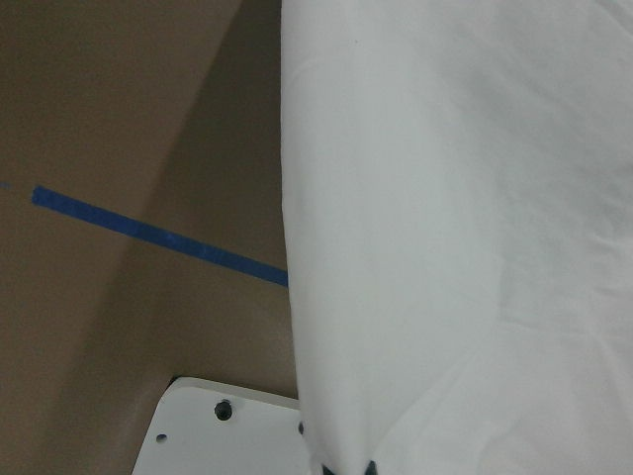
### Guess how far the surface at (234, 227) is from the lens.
about 27.8 centimetres

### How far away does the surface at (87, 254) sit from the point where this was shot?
about 25.8 centimetres

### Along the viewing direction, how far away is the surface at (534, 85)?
about 30.1 centimetres

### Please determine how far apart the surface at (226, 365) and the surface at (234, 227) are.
about 9.0 centimetres

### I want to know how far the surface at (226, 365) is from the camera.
about 29.4 centimetres

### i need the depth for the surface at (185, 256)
about 27.1 centimetres

